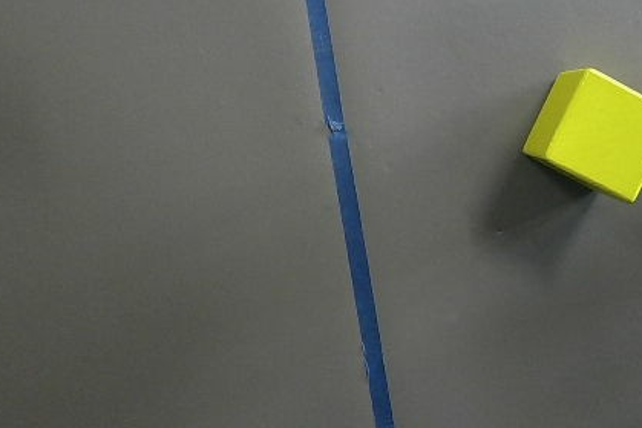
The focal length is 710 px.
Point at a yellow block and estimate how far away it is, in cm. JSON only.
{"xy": [599, 132], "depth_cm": 33.5}
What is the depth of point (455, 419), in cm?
38.1
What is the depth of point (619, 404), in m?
0.388
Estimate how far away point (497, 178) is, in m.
0.381
